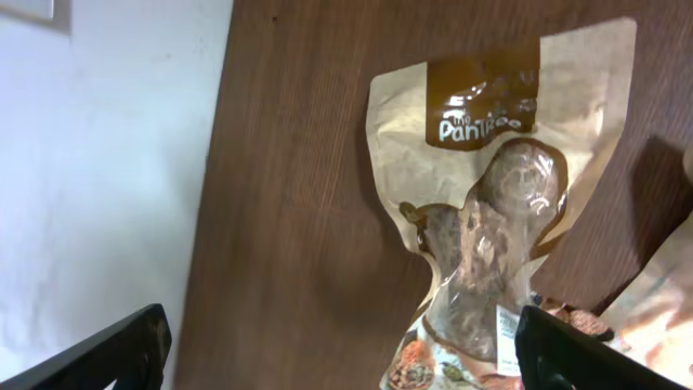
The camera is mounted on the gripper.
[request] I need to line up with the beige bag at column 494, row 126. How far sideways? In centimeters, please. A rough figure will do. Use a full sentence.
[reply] The lateral shift required before the jaws line up with the beige bag at column 494, row 126 is 9 centimeters right.
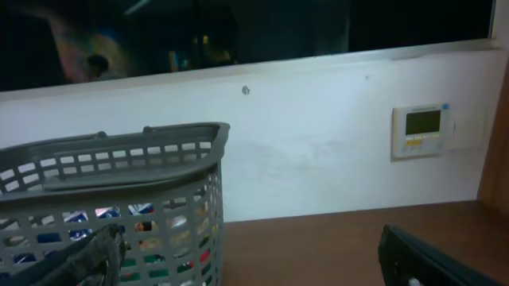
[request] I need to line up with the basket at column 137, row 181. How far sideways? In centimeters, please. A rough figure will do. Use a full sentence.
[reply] The lateral shift required before the jaws line up with the basket at column 137, row 181 is 11 centimeters left.
